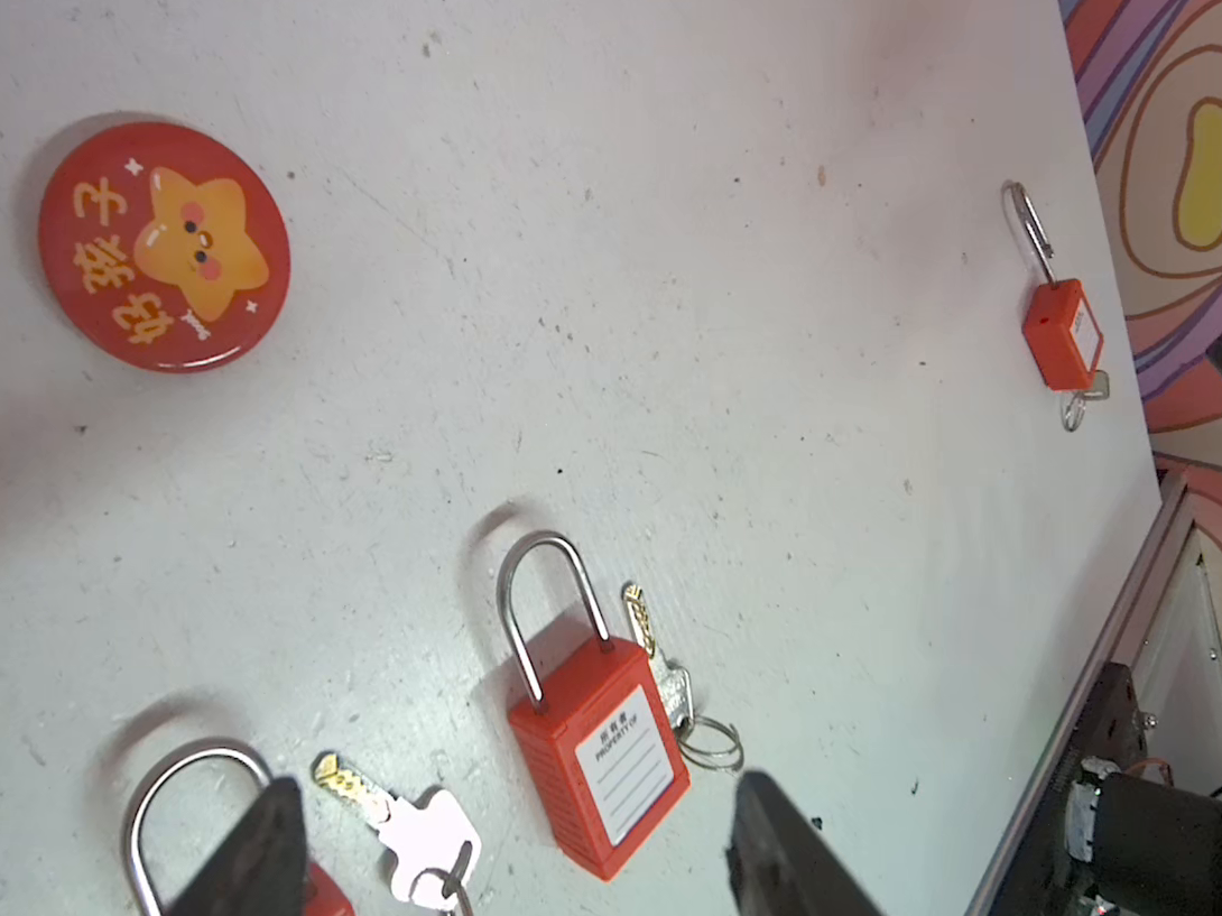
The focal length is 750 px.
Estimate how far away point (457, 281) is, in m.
0.206
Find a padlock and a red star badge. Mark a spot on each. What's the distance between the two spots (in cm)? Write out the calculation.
Padlock: pixel (601, 759), depth ≈ 20.1 cm
Red star badge: pixel (164, 244), depth ≈ 15.7 cm
Offset in the image plane ≈ 15.4 cm
Depth offset = 20.1 - 15.7 = 4.4 cm
Straight-line distance = √(offset in the image plane² + depth offset²) = √(15.4² + 4.4²) = 16.0 cm
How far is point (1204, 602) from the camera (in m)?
0.594
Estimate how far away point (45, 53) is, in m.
0.151
